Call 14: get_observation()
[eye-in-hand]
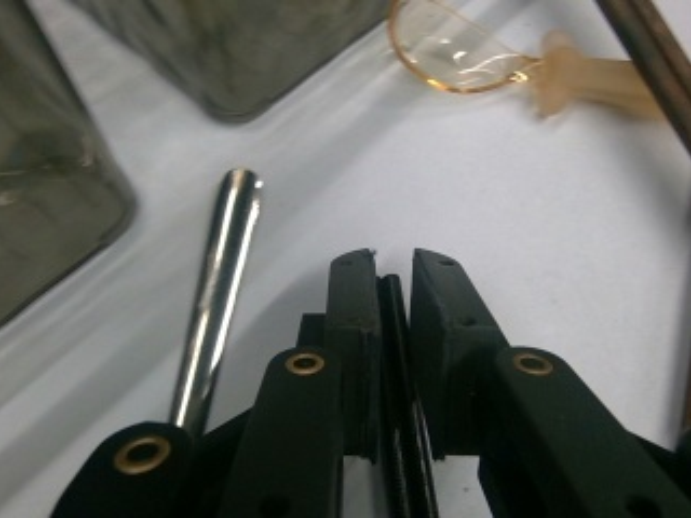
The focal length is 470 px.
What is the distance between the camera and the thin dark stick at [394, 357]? about 9.3 cm
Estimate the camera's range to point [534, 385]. about 6.3 cm
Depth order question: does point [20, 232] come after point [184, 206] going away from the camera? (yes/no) no
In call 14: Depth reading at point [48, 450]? about 9.8 cm
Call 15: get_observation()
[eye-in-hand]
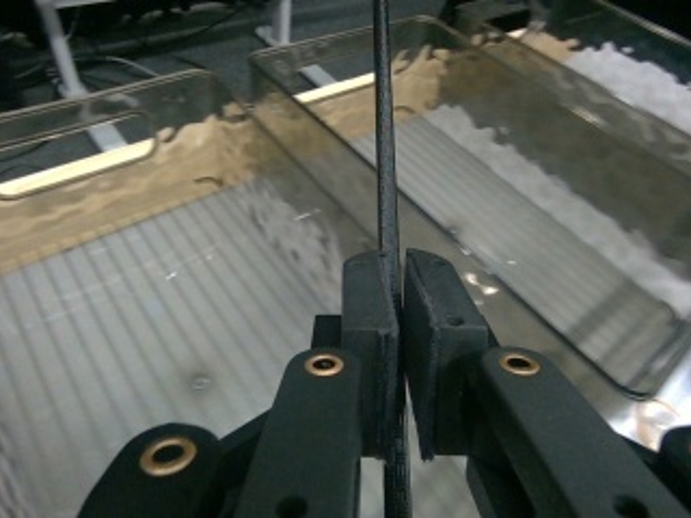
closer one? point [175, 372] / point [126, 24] point [175, 372]
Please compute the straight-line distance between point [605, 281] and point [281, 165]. about 21.6 cm
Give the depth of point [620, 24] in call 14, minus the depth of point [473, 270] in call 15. -5.6 cm
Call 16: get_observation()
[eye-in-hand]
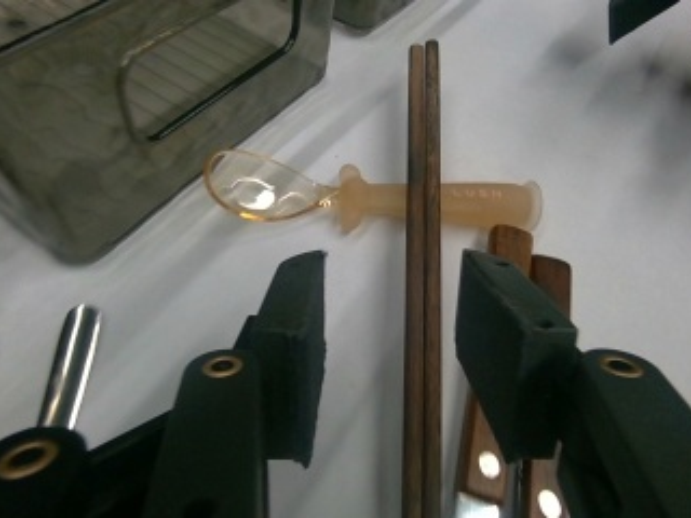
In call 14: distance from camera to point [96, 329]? about 10.8 cm
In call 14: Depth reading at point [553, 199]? about 13.3 cm
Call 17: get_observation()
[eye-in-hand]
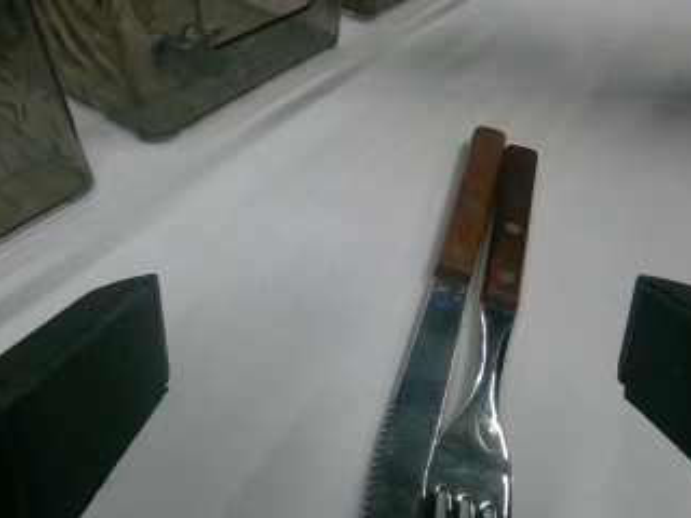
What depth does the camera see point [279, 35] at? about 24.2 cm
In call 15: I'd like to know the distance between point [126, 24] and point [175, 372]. about 182.5 cm
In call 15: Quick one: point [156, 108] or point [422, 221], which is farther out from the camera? point [156, 108]
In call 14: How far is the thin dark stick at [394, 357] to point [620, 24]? about 12.2 cm
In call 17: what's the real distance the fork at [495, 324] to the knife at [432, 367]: about 3.0 cm
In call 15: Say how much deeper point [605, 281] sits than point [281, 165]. about 6.5 cm
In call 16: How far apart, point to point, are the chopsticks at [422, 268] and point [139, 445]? about 11.8 cm
